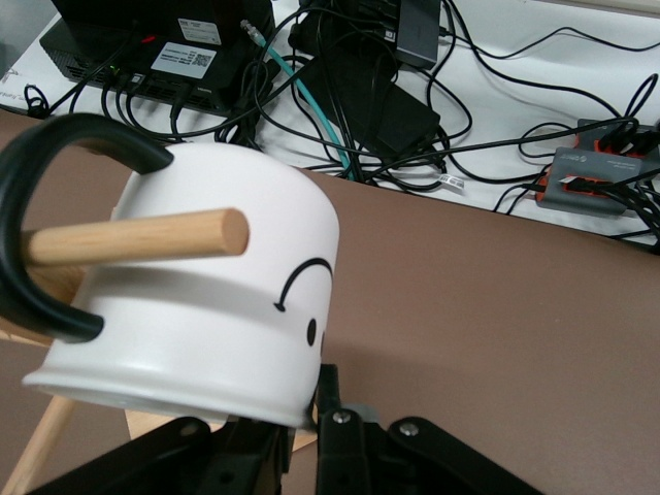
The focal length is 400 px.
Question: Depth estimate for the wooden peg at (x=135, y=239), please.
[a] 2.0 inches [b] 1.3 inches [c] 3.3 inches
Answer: [c] 3.3 inches

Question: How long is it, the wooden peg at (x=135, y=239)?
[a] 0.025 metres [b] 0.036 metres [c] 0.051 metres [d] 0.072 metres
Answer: [c] 0.051 metres

